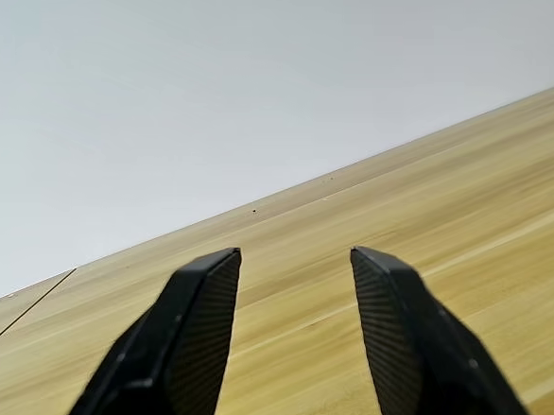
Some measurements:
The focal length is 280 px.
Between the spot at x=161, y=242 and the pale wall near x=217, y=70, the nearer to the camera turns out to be the pale wall near x=217, y=70.
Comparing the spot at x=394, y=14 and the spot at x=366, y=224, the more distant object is the spot at x=394, y=14.
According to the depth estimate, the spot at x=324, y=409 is 15.6 cm from the camera.
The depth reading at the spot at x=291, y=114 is 52.5 cm.
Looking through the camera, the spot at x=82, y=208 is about 54.0 cm away.
